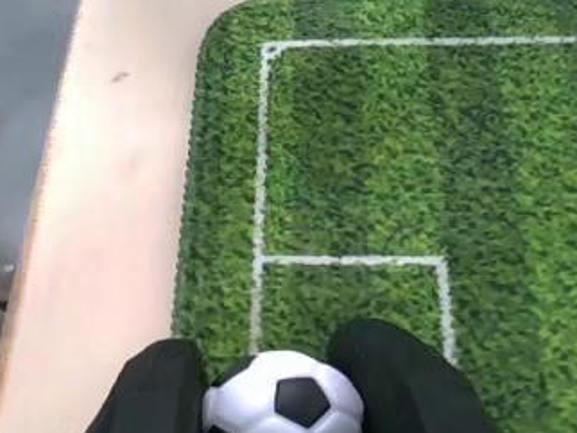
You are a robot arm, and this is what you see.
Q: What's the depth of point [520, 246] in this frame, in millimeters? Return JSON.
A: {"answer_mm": 117}
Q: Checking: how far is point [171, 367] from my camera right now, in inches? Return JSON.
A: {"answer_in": 3.2}
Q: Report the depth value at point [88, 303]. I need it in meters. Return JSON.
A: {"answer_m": 0.118}
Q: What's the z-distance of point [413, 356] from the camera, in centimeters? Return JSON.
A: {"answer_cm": 8.3}
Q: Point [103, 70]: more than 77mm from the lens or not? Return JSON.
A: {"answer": true}
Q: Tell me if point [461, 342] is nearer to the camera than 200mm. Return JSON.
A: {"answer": true}
